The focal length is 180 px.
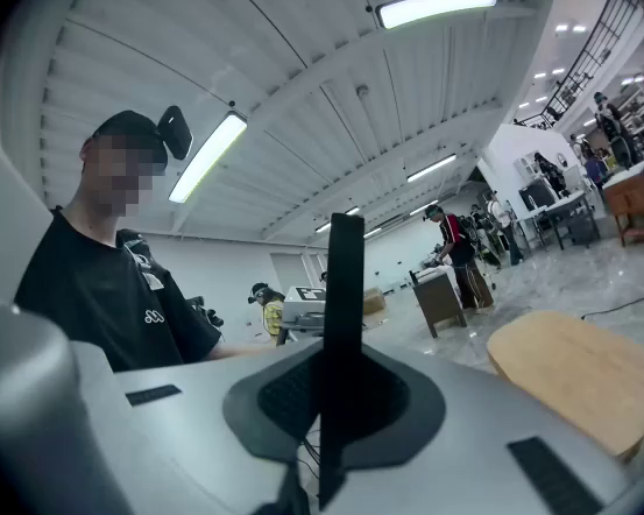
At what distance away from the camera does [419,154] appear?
9.513ft

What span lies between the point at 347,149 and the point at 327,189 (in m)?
0.898

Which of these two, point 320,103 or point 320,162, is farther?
point 320,162

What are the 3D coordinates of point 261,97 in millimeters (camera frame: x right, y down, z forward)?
(-588, -1452, 1248)

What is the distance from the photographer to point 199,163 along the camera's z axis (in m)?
1.327

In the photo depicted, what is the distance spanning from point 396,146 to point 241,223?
3117mm

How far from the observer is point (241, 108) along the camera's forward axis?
129.1 centimetres

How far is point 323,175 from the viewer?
2.737 metres

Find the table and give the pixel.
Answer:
(580, 378)

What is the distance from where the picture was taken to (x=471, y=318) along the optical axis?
72.64 inches

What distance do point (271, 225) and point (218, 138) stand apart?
2596 millimetres

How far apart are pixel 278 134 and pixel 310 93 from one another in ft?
1.892

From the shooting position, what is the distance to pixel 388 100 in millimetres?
1596

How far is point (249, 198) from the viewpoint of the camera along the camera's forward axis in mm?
2660

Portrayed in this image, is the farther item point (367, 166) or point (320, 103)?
point (367, 166)

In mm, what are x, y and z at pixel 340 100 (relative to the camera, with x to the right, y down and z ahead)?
(164, -1689, 1511)

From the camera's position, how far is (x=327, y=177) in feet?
9.333

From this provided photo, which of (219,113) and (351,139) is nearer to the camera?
(219,113)
